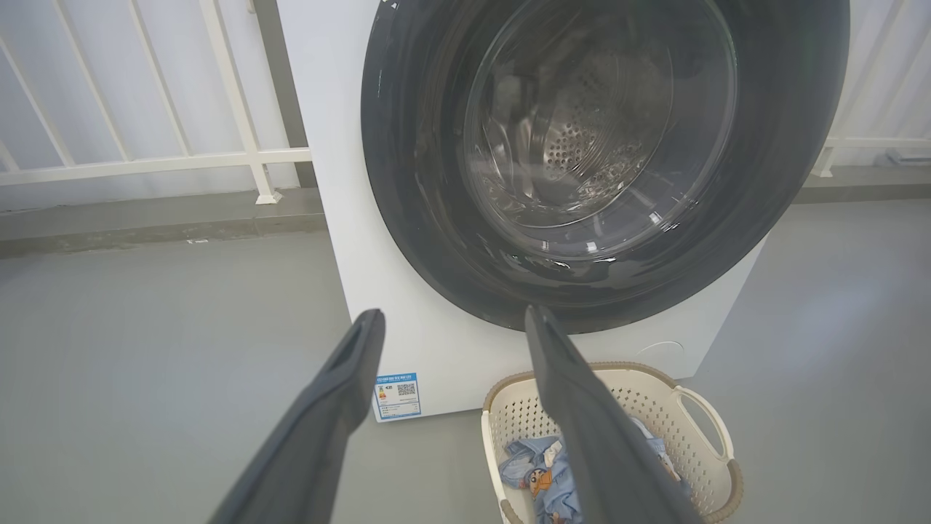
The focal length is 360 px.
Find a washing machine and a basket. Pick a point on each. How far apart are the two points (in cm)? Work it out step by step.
Washing machine: pixel (567, 143), depth ≈ 43.1 cm
Basket: pixel (648, 394), depth ≈ 53.2 cm
Offset across the image ≈ 37.0 cm
Depth offset = 53.2 - 43.1 = 10.1 cm
Straight-line distance = √(offset across the image² + depth offset²) = √(37.0² + 10.1²) = 38.4 cm
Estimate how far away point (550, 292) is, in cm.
44.9
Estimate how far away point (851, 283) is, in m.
0.911
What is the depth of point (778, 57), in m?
0.332
